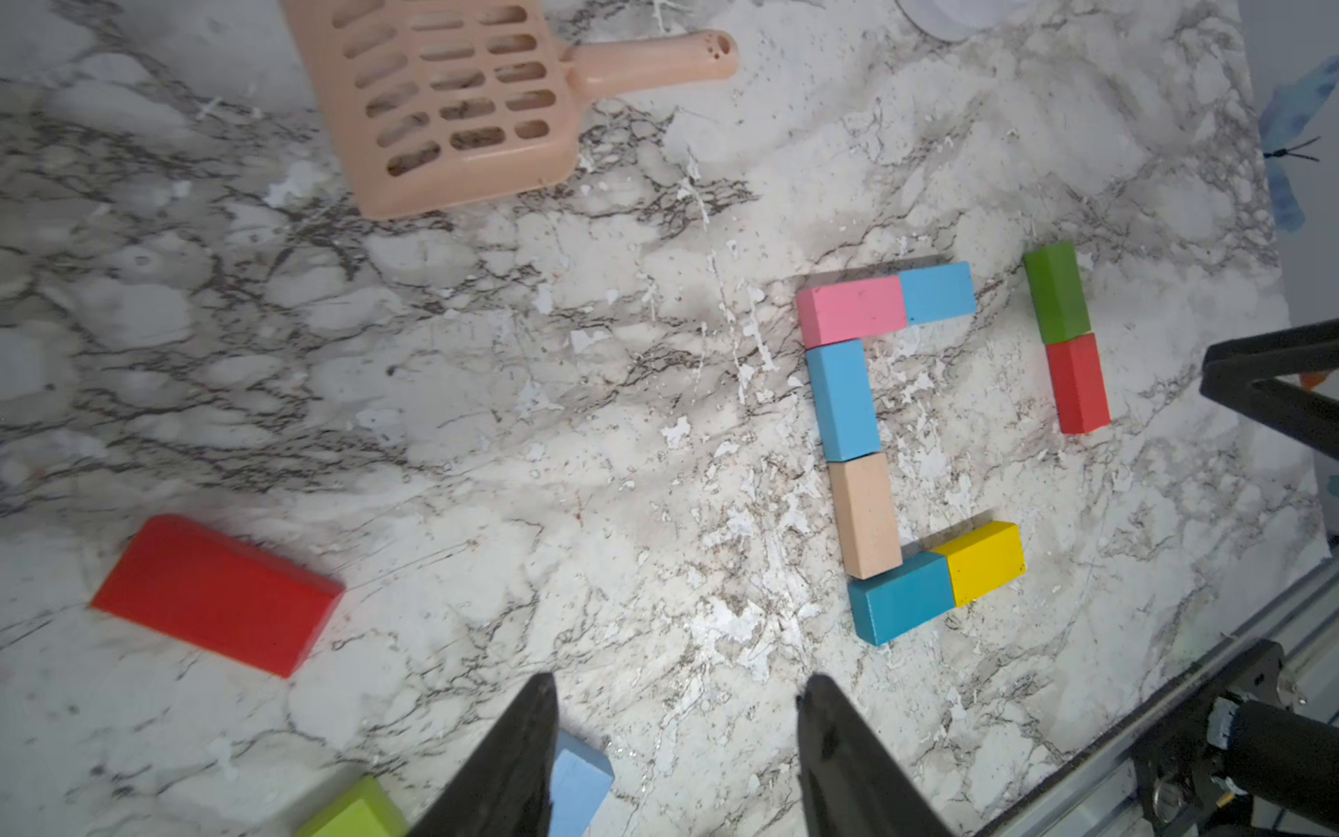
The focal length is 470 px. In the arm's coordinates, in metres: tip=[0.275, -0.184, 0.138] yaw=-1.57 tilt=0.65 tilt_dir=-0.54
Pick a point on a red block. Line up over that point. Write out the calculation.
Red block: pixel (192, 585)
Going straight down, the gripper lands at: (575, 566)
Error right in the picture ~ -0.129 m
Error up in the picture ~ 0.006 m (as if seen from straight overhead; perspective puts the point's pixel below the landing spot)
Picture right, in the arm's axes = (cos(yaw), sin(yaw)) = (cos(-1.57), sin(-1.57)) = (0.001, -1.000)
Picture up, in the arm's axes = (-sin(yaw), cos(yaw)) = (1.000, 0.001)
Move = error right * picture right + error up * picture up = -0.129 * (0.001, -1.000) + 0.006 * (1.000, 0.001) = (0.006, 0.129) m
Goal = tip + move = (0.275, -0.184) + (0.006, 0.129) = (0.281, -0.055) m
Distance to move = sqrt(0.006**2 + 0.129**2) = 0.129 m
Lined up to begin with (within 0.02 m)? 0.129 >= 0.02, so no
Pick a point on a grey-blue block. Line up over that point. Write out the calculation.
Grey-blue block: pixel (839, 376)
Going straight down, the gripper lands at: (575, 566)
Error right in the picture ~ 0.136 m
Error up in the picture ~ 0.086 m
Picture right, in the arm's axes = (cos(yaw), sin(yaw)) = (cos(-1.57), sin(-1.57)) = (0.001, -1.000)
Picture up, in the arm's axes = (-sin(yaw), cos(yaw)) = (1.000, 0.001)
Move = error right * picture right + error up * picture up = 0.136 * (0.001, -1.000) + 0.086 * (1.000, 0.001) = (0.086, -0.136) m
Goal = tip + move = (0.275, -0.184) + (0.086, -0.136) = (0.361, -0.320) m
Distance to move = sqrt(0.086**2 + (-0.136)**2) = 0.161 m
Lined up to begin with (within 0.02 m)? 0.161 >= 0.02, so no
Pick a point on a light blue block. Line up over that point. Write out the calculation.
Light blue block: pixel (936, 291)
Going straight down, the gripper lands at: (575, 566)
Error right in the picture ~ 0.205 m
Error up in the picture ~ 0.136 m
Picture right, in the arm's axes = (cos(yaw), sin(yaw)) = (cos(-1.57), sin(-1.57)) = (0.001, -1.000)
Picture up, in the arm's axes = (-sin(yaw), cos(yaw)) = (1.000, 0.001)
Move = error right * picture right + error up * picture up = 0.205 * (0.001, -1.000) + 0.136 * (1.000, 0.001) = (0.136, -0.205) m
Goal = tip + move = (0.275, -0.184) + (0.136, -0.205) = (0.411, -0.389) m
Distance to move = sqrt(0.136**2 + (-0.205)**2) = 0.246 m
Lined up to begin with (within 0.02 m)? 0.246 >= 0.02, so no
